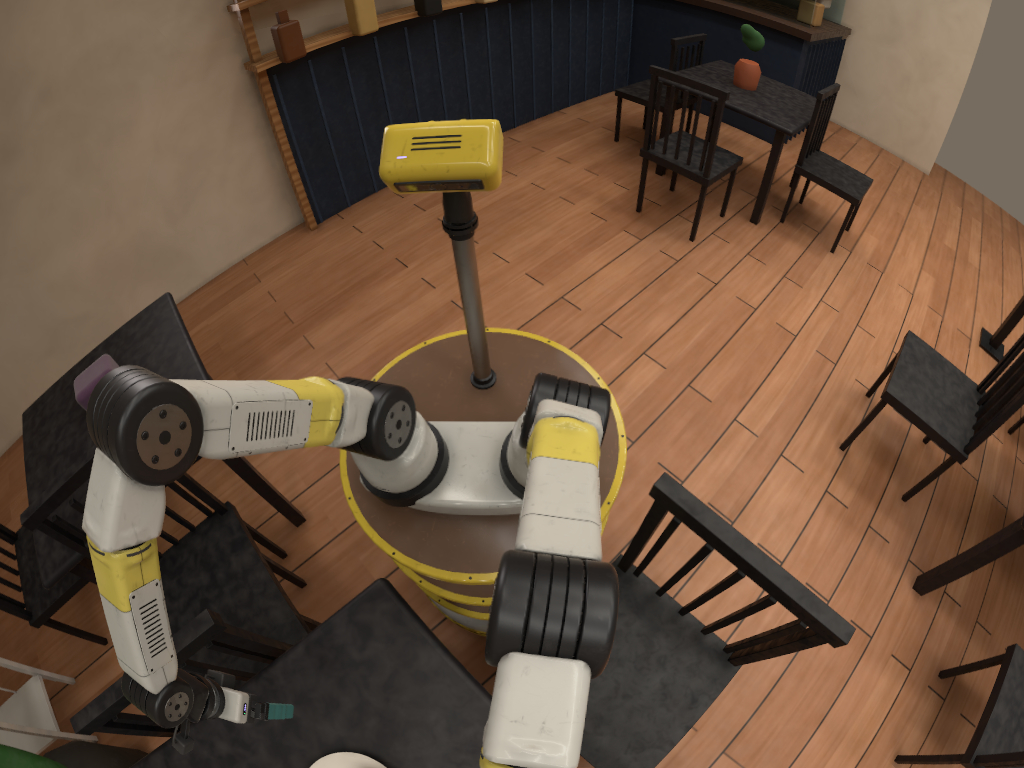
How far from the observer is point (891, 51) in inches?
117.56

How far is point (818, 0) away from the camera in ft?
9.427

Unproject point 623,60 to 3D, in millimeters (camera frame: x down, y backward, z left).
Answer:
(-3150, -3977, -1086)

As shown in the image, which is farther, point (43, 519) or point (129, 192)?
point (129, 192)

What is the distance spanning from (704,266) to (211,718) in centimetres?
280.1

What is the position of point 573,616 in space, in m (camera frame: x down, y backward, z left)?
(0.172, -0.333, -0.045)

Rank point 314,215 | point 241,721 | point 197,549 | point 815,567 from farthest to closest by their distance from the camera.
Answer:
point 314,215
point 815,567
point 197,549
point 241,721

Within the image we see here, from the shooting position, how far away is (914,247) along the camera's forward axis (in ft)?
8.924

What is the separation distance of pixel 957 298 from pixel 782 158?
1840 mm

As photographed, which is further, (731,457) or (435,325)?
(435,325)

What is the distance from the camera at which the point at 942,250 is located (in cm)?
271.9

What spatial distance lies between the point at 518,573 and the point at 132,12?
9.607ft

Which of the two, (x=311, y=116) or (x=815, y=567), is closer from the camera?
(x=815, y=567)

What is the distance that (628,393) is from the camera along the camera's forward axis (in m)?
2.083

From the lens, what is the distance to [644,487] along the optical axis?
1822 millimetres

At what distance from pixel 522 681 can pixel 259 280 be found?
2958 millimetres

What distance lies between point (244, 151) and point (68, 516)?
227.9 cm

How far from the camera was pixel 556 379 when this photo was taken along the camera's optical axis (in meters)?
0.720

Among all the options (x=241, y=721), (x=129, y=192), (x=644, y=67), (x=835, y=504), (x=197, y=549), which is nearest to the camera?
(x=241, y=721)

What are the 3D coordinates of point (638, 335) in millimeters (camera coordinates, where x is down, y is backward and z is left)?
(-231, -2275, -602)

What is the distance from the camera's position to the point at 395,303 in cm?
247.7

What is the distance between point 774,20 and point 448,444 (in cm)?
409.3

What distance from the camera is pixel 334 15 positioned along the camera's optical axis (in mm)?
2209
